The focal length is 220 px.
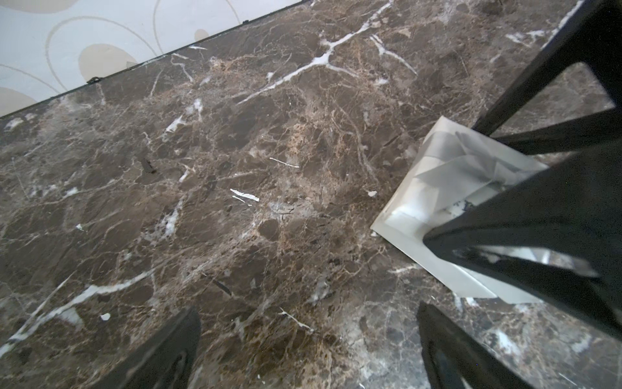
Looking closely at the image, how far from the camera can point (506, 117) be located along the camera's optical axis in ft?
0.39

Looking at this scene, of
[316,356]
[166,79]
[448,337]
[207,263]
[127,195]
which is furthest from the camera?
[166,79]

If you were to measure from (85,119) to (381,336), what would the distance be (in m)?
0.31

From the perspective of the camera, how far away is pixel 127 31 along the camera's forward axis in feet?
0.80

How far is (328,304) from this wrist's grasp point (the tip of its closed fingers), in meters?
0.06

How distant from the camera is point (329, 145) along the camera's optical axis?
0.20m

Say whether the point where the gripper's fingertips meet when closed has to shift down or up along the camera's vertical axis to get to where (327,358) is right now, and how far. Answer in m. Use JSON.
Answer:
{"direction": "down", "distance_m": 0.047}

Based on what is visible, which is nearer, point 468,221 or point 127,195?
point 468,221

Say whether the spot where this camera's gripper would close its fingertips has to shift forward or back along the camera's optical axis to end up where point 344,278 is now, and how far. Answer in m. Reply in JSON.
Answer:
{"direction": "forward", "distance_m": 0.059}

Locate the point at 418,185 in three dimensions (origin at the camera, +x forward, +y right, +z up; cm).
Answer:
(11.4, 5.7, 0.3)

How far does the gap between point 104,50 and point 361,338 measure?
370mm

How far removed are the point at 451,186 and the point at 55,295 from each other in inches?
10.44

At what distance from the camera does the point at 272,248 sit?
0.16m

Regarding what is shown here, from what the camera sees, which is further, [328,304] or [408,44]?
[408,44]

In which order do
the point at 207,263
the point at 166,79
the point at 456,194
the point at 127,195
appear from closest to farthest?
the point at 456,194 → the point at 207,263 → the point at 127,195 → the point at 166,79

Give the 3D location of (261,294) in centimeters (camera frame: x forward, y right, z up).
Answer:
(15.1, -3.2, -6.6)

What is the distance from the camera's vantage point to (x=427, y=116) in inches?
8.04

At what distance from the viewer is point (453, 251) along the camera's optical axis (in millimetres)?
104

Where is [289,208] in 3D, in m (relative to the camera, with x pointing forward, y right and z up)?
(0.174, -0.015, -0.012)

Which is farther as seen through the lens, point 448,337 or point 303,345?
point 303,345

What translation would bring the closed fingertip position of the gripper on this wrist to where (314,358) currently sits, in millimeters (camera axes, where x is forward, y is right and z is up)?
(42, 4, -47)

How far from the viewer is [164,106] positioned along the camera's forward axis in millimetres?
216

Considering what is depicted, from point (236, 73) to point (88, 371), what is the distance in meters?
0.25

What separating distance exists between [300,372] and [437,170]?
0.451 ft

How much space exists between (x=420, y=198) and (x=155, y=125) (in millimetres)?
232

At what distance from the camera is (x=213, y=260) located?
160mm

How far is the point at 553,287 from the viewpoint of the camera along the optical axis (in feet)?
0.26
